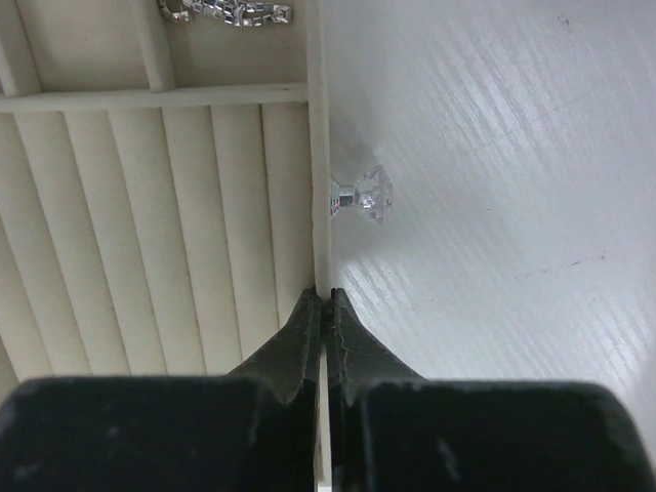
crystal stud pixel ... column 365, row 195
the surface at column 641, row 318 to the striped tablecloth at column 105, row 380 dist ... no striped tablecloth in view
can see the desk ... yes
